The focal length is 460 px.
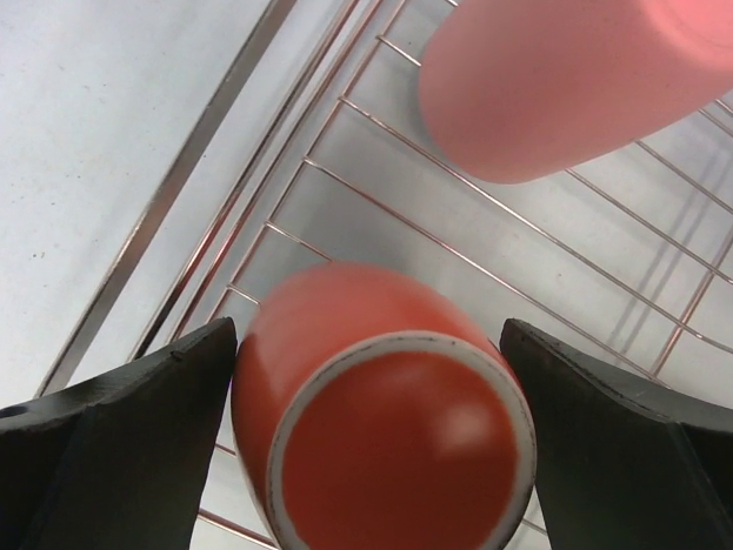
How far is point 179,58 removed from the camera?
0.654 feet

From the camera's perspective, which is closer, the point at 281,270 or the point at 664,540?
the point at 664,540

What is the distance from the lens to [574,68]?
0.369ft

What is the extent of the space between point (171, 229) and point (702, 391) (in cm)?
29.4

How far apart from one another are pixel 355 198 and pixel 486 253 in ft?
0.23

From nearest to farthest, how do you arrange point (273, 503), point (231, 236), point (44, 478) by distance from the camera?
1. point (44, 478)
2. point (273, 503)
3. point (231, 236)

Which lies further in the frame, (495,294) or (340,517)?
(495,294)

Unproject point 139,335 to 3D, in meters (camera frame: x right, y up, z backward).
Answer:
(-0.101, -0.027, -0.204)

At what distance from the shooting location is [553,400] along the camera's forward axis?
0.354 feet

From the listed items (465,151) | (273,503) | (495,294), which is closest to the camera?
(273,503)

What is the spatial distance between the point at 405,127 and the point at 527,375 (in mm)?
136

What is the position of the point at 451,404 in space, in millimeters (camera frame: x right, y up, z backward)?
(17, -26, -92)

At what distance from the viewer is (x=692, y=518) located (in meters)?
0.06

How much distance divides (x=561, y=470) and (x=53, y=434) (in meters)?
0.10

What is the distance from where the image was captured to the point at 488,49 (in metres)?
0.14

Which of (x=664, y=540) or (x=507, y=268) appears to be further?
(x=507, y=268)

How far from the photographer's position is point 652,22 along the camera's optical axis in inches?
3.79

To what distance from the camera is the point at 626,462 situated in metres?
0.08

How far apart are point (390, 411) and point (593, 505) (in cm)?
4.4

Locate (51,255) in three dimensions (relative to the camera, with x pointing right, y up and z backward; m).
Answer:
(-0.135, 0.008, -0.196)

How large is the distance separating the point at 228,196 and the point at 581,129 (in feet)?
0.47

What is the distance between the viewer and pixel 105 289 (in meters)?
0.20

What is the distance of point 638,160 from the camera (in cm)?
23.8
